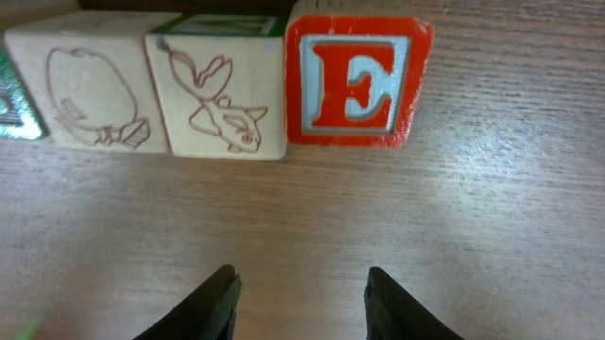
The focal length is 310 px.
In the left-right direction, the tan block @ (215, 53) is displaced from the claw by 18 mm to the left.
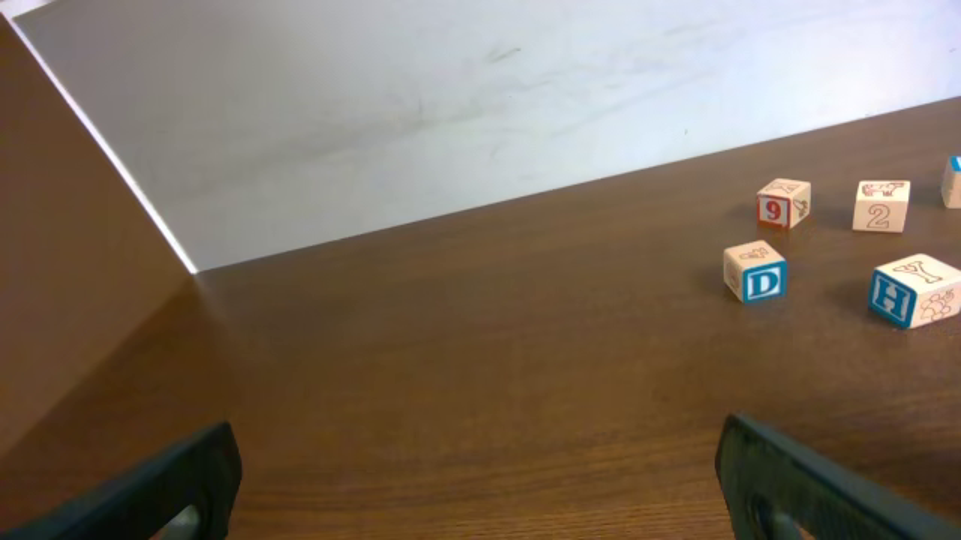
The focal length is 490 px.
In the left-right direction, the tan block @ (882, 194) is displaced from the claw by 300 mm to the right.
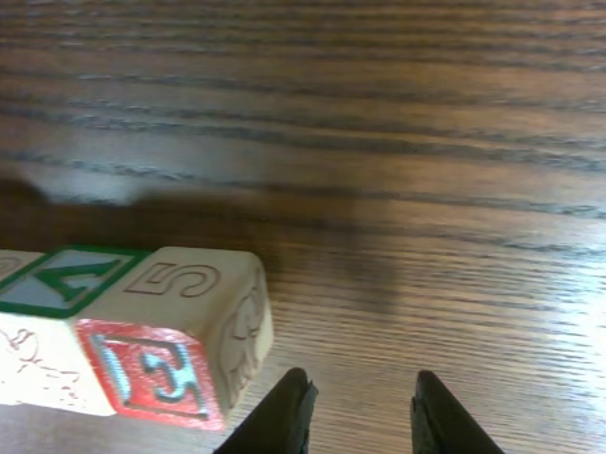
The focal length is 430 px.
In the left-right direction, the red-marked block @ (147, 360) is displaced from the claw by 44 mm to the left.
